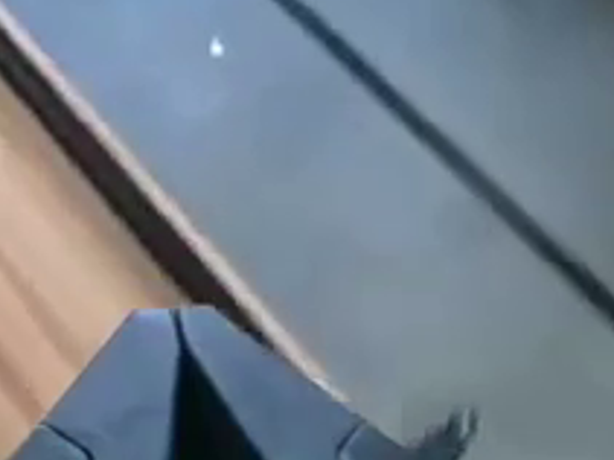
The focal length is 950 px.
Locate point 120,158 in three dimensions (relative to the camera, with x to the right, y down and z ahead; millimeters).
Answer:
(-135, -51, 673)

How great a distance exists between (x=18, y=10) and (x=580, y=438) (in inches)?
57.18

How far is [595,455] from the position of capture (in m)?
1.96

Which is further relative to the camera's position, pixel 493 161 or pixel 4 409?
pixel 493 161

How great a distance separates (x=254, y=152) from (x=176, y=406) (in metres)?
2.00

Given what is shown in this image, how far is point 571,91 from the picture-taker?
8.679ft

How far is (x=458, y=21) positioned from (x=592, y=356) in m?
0.99

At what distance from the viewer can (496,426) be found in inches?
74.99

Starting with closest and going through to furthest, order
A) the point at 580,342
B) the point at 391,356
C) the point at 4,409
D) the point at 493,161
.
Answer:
the point at 4,409 < the point at 391,356 < the point at 580,342 < the point at 493,161

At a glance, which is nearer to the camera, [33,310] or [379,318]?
[33,310]

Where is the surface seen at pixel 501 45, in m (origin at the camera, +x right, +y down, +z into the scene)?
(0.494, -0.492, 2.662)

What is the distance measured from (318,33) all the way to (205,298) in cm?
184.1

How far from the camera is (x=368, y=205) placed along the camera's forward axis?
6.935ft

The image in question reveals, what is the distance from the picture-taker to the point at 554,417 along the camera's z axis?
6.477ft

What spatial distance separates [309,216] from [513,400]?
1.708ft

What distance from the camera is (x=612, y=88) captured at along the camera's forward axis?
8.920 ft

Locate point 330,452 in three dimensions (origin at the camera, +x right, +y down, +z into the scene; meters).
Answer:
(0.001, 0.017, 0.074)

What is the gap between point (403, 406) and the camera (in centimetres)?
184.2

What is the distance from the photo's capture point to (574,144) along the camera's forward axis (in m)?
2.52

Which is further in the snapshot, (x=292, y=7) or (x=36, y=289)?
(x=292, y=7)

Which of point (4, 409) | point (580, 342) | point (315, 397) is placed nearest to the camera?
point (315, 397)

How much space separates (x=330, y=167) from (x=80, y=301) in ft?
5.09

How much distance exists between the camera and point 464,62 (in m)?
2.55
